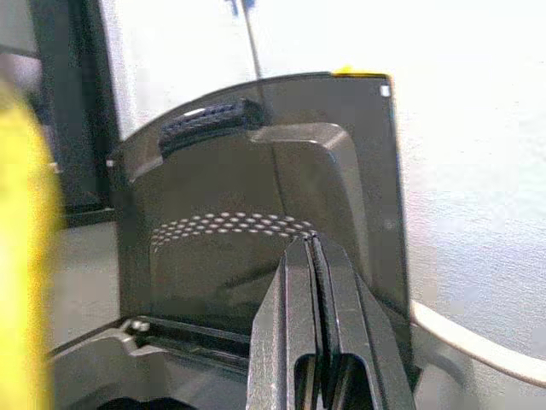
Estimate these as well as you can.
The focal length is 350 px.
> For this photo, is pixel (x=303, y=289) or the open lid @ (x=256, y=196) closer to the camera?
pixel (x=303, y=289)
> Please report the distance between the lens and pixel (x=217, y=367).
around 421 millimetres
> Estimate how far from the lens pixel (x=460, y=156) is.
around 440 millimetres
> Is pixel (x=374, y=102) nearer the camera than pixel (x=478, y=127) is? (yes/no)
yes
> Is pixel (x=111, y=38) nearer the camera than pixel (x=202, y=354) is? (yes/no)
no
